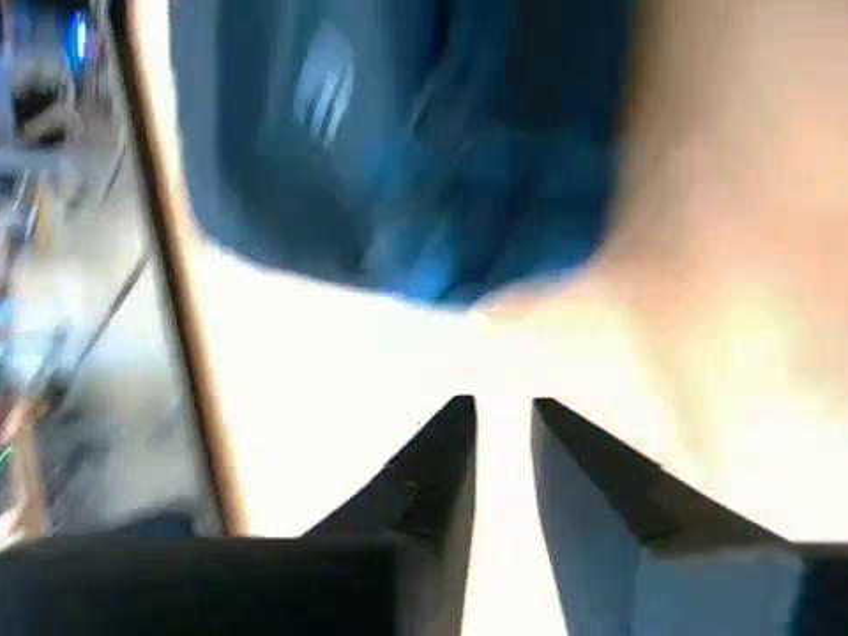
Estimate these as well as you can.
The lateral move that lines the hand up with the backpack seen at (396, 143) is 2.8 centimetres left.
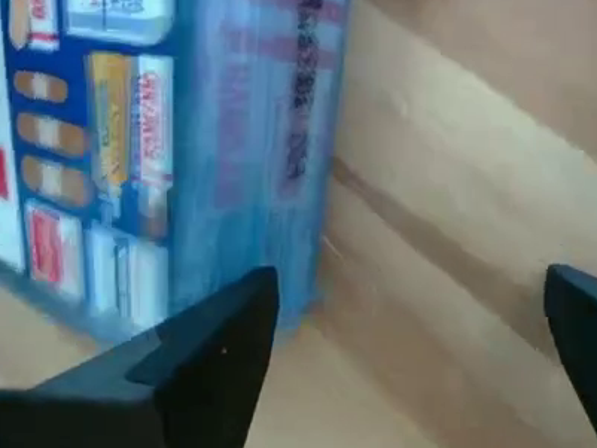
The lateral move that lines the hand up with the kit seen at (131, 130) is 6.1 centimetres left.
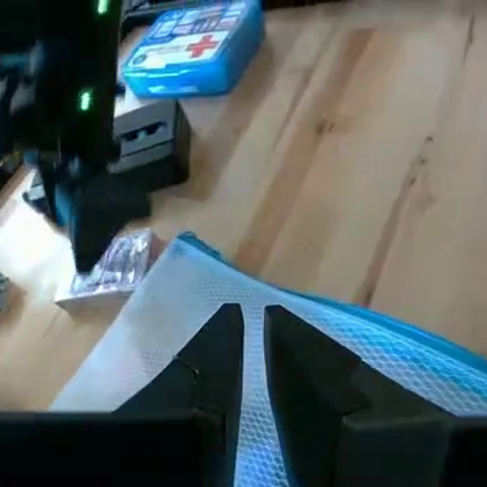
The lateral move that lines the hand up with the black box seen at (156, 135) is 6.9 centimetres left.
